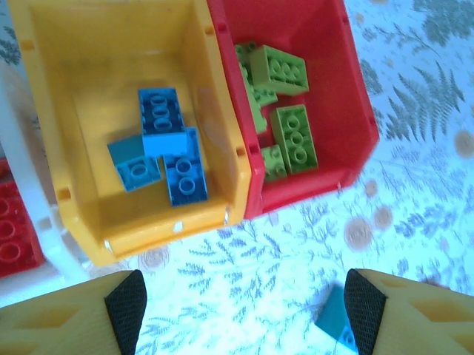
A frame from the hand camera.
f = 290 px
**Question:** Of left or right, which half of the picture contains the loose blue lego located at (337, 318)?
**Answer:** Right

**Question:** If you cut the photo in half but wanted to keep the part of the red bin located at (326, 29), which half would you keep, right or left?
**Answer:** Right

**Question:** When the red bin located at (326, 29) is dragged toward the photo's centre, which side of it trails, left or right?
**Answer:** Right

